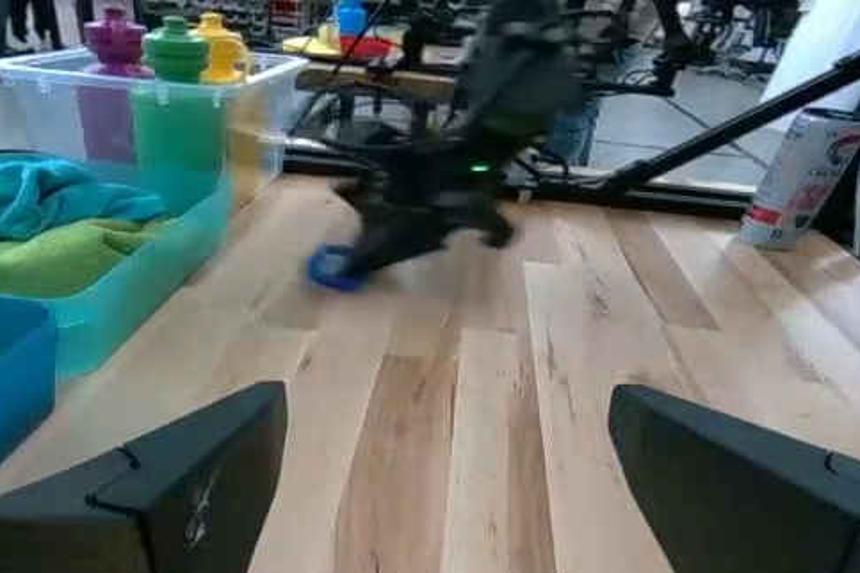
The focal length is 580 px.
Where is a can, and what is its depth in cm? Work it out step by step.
Location: (828, 132)
Edges: (775, 159), (830, 193)
Size in pixels = sqrt((830 - 775)**2 + (193 - 159)**2) = 65 px
Physical size ~ 7.6 cm
Depth = focal length * physical size / size in pixels = 580 * 7.6 / 65 = 67.8 cm
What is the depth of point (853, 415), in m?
0.423
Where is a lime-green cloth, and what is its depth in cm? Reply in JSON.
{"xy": [45, 267], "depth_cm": 40.1}
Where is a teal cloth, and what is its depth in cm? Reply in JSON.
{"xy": [29, 196], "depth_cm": 44.7}
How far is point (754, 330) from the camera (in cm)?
51.3
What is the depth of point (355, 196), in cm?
51.3
